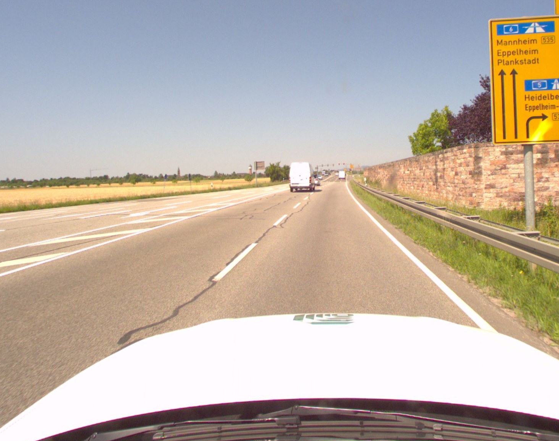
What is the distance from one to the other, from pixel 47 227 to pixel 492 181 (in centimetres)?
1420

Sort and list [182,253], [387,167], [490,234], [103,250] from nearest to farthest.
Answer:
[490,234]
[182,253]
[103,250]
[387,167]

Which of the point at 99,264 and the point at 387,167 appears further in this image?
the point at 387,167

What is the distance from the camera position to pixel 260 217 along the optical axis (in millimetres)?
13790

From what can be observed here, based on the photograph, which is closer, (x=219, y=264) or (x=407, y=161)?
(x=219, y=264)

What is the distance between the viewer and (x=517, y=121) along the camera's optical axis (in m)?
7.79

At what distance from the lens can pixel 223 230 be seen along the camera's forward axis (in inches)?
426

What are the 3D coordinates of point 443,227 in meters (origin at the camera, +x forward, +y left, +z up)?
(7.36, -3.38, -0.16)

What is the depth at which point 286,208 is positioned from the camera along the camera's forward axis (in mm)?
17369

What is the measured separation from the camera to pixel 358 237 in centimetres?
903

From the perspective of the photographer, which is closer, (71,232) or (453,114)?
(71,232)

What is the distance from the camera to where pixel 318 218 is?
1300 cm

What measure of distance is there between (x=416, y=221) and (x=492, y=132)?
3237mm

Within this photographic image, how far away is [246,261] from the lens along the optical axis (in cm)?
691

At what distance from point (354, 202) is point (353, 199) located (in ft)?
9.32

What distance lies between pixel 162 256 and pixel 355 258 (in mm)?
3637

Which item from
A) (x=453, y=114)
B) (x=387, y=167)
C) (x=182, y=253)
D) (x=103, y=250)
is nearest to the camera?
(x=182, y=253)

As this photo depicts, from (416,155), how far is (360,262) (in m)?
14.9

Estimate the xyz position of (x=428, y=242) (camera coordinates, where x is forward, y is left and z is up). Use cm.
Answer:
(776, -321, -46)

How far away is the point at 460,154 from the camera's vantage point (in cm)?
1298

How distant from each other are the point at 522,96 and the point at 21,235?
13.1 m

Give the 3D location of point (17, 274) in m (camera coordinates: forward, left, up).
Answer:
(6.45, 4.07, -0.79)

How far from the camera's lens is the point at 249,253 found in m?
7.51
